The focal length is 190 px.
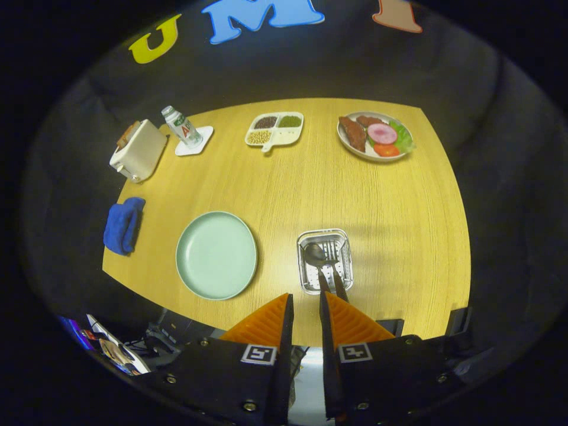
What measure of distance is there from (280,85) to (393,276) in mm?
686

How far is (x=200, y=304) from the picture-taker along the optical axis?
1.151ft

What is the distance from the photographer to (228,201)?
44.0 cm

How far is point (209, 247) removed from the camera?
396 millimetres

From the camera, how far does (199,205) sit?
45.4cm

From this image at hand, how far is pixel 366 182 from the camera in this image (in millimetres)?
381

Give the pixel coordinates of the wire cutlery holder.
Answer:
(305, 268)

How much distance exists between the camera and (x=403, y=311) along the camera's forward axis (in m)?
0.256

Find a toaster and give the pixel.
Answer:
[137, 151]

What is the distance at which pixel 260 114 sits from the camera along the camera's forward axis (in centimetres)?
56.1

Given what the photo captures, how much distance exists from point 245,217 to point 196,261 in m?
0.160

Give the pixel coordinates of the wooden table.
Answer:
(392, 236)

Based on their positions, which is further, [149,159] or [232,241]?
[149,159]

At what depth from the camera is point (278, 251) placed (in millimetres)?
366

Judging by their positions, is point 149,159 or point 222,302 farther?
point 149,159

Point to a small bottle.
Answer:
(181, 125)

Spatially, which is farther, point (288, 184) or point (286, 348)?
point (288, 184)

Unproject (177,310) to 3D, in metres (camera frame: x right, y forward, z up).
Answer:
(-0.263, 0.354, -0.260)

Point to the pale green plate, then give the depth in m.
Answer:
(217,254), 0.386 m

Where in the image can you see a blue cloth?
(124, 225)

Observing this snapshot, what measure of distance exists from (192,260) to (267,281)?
0.183 meters

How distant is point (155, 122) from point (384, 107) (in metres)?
1.000

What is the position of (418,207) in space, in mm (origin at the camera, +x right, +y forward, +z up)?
(275, 330, 16)
